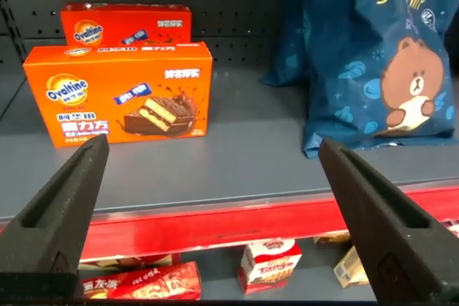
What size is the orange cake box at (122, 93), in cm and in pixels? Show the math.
Physical size ≈ 17.9 cm
Endpoints: (35, 96), (209, 92)
Apparent size = sqrt((209 - 35)^2 + (96 - 92)^2) = 174 px
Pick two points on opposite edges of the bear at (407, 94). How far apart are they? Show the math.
Physical size ≈ 10.0 cm
Endpoints: (396, 134), (423, 42)
Apparent size = sqrt((423 - 396)^2 + (134 - 42)^2) = 96 px
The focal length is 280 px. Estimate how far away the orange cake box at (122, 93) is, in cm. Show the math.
Distance = focal length * physical size / apparent size = 280 * 17.9 / 174 = 28.8 cm
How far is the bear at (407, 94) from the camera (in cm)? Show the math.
Distance = focal length * physical size / apparent size = 280 * 10.0 / 96 = 29.2 cm
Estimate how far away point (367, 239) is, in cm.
8.9
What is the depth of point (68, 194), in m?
0.088
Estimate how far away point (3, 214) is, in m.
0.253
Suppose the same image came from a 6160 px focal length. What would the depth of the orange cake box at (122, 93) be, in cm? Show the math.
Distance = focal length * physical size / apparent size = 6160 * 17.9 / 174 = 633.7 cm
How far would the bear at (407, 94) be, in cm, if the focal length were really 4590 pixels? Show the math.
Distance = focal length * physical size / apparent size = 4590 * 10.0 / 96 = 478.1 cm
